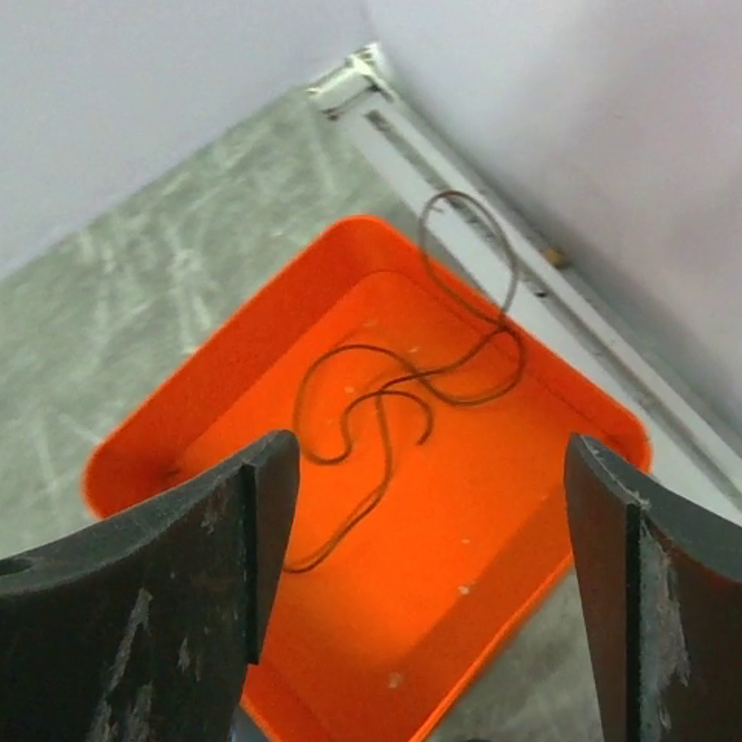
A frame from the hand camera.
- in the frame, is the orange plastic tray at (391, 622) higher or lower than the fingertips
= lower
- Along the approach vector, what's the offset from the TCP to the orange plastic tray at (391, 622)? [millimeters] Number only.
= 26
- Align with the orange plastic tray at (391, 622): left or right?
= left
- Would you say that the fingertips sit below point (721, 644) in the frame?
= no
